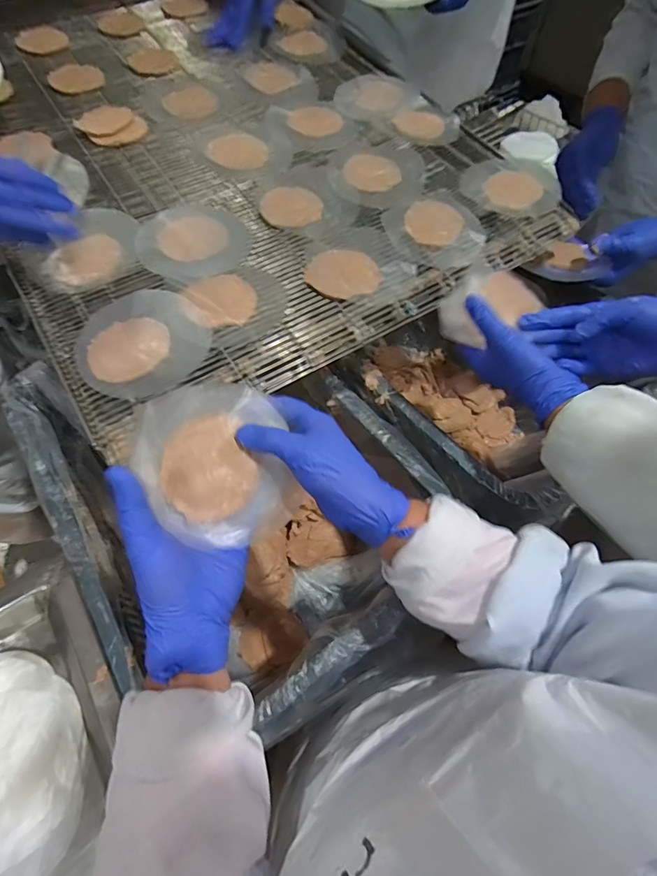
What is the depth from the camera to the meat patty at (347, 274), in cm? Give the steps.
Opposite edges: (304, 274), (382, 274)
Actual size across the view ≈ 8.5 cm
Size in the image = 382 - 304 = 78 px
Focal length ≈ 440 px
Depth = focal length · actual size / size in the image = 440 · 8.5 / 78 = 47.9 cm
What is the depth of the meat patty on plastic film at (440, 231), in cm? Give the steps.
Opposite edges: (384, 231), (483, 231)
Actual size across the view ≈ 11.6 cm
Size in the image = 483 - 384 = 99 px
Depth = focal length · actual size / size in the image = 440 · 11.6 / 99 = 51.6 cm
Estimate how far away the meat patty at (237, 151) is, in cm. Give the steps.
Opposite edges: (205, 149), (269, 153)
Actual size across the view ≈ 8.3 cm
Size in the image = √((269 - 205)² + (153 - 149)²) = 64 px
Depth = focal length · actual size / size in the image = 440 · 8.3 / 64 = 57.1 cm
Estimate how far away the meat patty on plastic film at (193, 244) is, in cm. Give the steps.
Opposite edges: (135, 244), (251, 244)
Actual size across the view ≈ 12.8 cm
Size in the image = 251 - 135 = 116 px
Depth = focal length · actual size / size in the image = 440 · 12.8 / 116 = 48.6 cm
